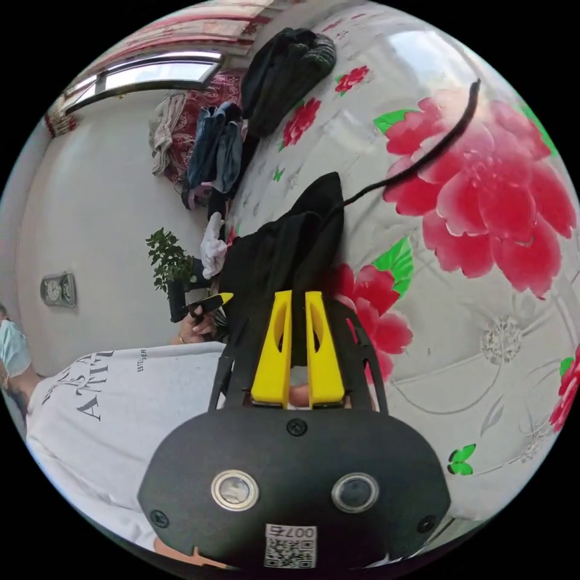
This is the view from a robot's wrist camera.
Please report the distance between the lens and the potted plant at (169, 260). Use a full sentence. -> The estimated depth of the potted plant at (169, 260) from the camera is 0.940 metres.
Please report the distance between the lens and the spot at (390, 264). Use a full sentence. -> The estimated depth of the spot at (390, 264) from the camera is 0.151 metres.
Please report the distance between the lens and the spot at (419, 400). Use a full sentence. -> The estimated depth of the spot at (419, 400) from the camera is 0.115 metres.
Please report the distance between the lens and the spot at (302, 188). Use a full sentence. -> The estimated depth of the spot at (302, 188) from the camera is 0.278 metres.
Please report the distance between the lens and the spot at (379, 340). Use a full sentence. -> The estimated depth of the spot at (379, 340) from the camera is 0.161 metres.
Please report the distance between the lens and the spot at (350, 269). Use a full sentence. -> The estimated depth of the spot at (350, 269) from the camera is 0.195 metres.
